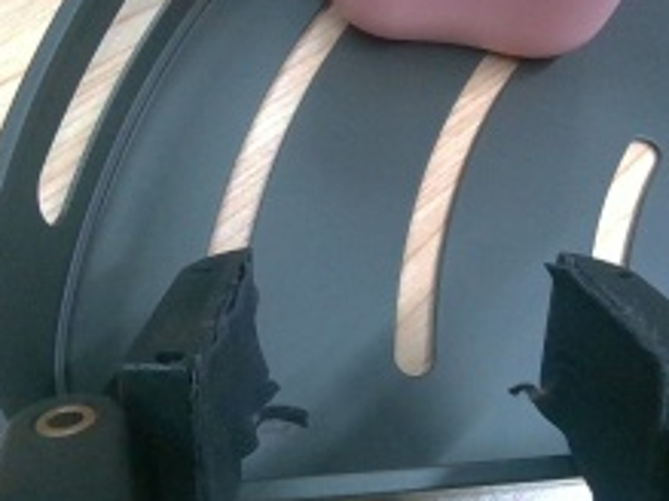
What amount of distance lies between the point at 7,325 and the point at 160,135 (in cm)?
6.1

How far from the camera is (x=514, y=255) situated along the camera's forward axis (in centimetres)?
14.3

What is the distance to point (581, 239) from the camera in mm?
146

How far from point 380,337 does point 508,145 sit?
0.056 m

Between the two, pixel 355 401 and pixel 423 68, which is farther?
pixel 423 68

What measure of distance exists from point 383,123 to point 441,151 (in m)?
0.015

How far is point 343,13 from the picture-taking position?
0.515 ft

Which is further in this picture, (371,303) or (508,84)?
(508,84)

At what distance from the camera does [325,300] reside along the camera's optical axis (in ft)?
0.446

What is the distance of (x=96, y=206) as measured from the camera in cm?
13.8

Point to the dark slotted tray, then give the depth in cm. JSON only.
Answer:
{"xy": [548, 209], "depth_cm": 14.8}

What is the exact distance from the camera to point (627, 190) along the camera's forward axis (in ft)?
0.496

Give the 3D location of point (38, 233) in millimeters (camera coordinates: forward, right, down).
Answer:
(116, -51, -3)

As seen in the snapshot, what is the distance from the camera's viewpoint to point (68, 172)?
14.4 cm

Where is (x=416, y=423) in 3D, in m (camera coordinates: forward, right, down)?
(0.127, 0.016, 0.034)

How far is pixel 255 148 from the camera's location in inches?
5.88

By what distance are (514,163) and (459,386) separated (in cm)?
5.4

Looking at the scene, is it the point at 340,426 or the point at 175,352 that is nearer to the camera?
the point at 175,352
